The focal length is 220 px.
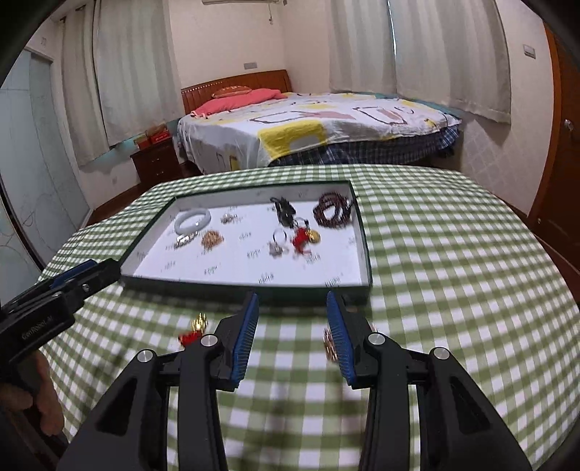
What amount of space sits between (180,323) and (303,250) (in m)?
0.17

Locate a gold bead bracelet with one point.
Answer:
[329,342]

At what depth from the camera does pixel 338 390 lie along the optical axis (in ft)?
0.48

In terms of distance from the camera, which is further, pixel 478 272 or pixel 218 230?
pixel 218 230

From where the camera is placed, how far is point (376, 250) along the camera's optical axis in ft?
0.87

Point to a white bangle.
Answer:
[193, 221]

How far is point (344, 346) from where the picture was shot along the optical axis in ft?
0.26

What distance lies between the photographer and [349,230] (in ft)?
0.97

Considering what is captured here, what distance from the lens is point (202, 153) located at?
125.7 cm

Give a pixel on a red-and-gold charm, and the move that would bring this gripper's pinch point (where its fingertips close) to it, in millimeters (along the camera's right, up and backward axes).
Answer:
(194,330), offset (-101, -53, -70)

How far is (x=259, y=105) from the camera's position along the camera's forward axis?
166.0 cm

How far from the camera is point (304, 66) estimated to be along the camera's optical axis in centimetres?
206.9

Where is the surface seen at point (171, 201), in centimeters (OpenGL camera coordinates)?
(-23.6, 8.0, -38.4)

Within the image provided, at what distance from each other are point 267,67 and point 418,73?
1.98 meters

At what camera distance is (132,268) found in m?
0.28

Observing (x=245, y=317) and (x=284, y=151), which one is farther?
(x=284, y=151)

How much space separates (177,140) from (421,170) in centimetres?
245.4

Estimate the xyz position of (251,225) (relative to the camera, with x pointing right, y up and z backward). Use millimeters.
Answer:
(-64, 27, -335)

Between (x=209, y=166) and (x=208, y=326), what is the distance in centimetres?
117.9

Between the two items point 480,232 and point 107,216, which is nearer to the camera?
point 480,232

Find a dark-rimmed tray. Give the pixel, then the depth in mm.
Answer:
(364, 246), 223 mm
